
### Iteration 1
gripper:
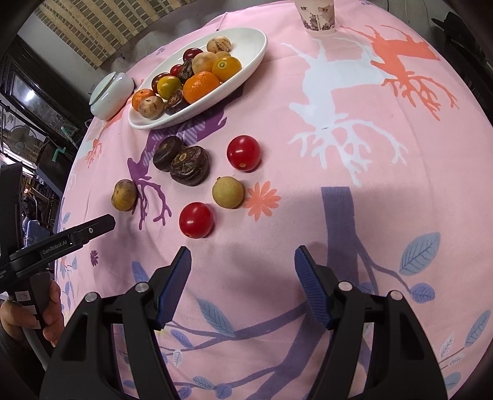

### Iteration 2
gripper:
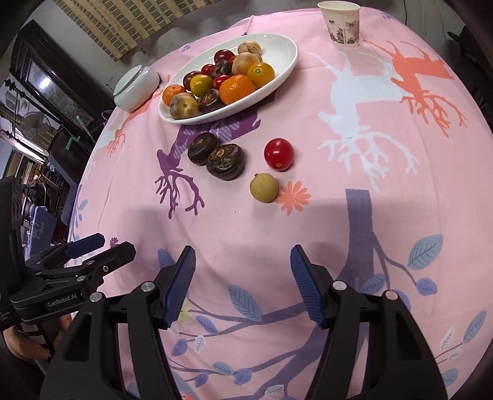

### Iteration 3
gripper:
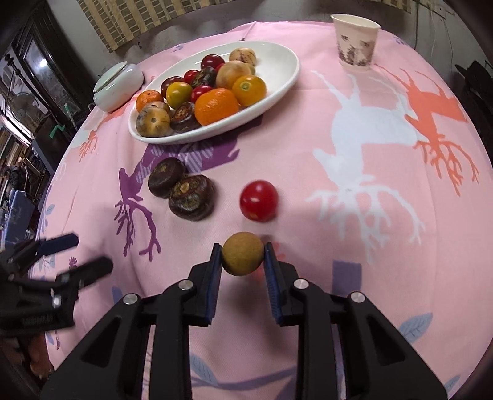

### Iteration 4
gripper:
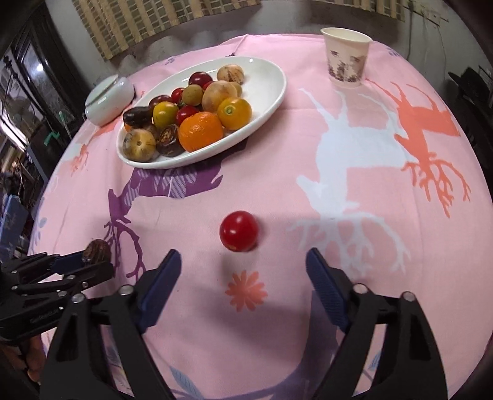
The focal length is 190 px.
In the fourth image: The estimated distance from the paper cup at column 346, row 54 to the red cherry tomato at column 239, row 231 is 25.5 centimetres.
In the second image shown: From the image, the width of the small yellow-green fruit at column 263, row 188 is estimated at 2.8 centimetres.
